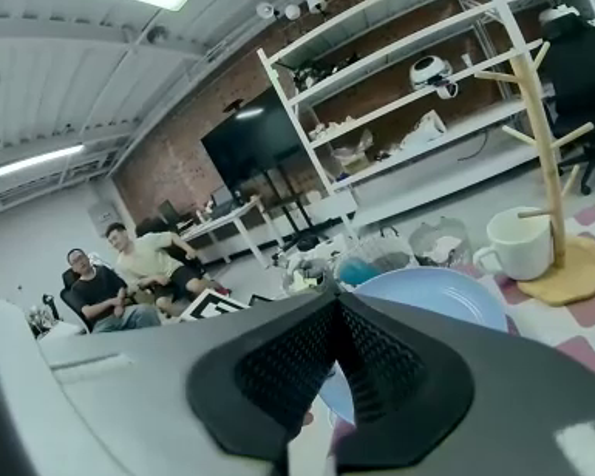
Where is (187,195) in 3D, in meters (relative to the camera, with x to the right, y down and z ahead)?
(-1.764, -0.613, 3.632)

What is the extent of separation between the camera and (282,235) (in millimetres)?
3237

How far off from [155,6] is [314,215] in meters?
2.84

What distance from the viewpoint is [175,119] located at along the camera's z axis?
3.07 metres

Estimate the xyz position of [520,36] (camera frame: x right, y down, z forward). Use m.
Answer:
(1.611, -1.400, 0.802)

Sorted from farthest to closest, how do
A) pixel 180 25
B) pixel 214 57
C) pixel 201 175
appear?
pixel 201 175 > pixel 214 57 > pixel 180 25

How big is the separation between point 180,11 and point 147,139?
237.1 cm

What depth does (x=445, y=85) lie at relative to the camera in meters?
1.23

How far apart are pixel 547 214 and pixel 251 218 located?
10.656 ft

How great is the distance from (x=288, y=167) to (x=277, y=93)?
0.98 meters

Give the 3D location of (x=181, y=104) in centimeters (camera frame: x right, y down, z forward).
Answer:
(-174.7, -180.4, 290.7)

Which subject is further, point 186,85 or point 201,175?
point 201,175

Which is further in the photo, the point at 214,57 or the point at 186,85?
the point at 186,85

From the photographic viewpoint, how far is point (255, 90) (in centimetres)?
241.1

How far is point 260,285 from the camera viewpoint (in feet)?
8.44

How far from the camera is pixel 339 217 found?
2809 millimetres

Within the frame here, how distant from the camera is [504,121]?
157.5cm

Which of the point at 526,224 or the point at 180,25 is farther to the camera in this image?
the point at 180,25

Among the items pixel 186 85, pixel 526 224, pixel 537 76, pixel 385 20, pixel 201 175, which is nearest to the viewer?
pixel 526 224

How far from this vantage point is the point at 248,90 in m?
2.45

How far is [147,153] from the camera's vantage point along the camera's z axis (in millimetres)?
3627

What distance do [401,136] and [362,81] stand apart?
71.6cm

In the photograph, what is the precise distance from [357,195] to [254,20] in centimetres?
235.6
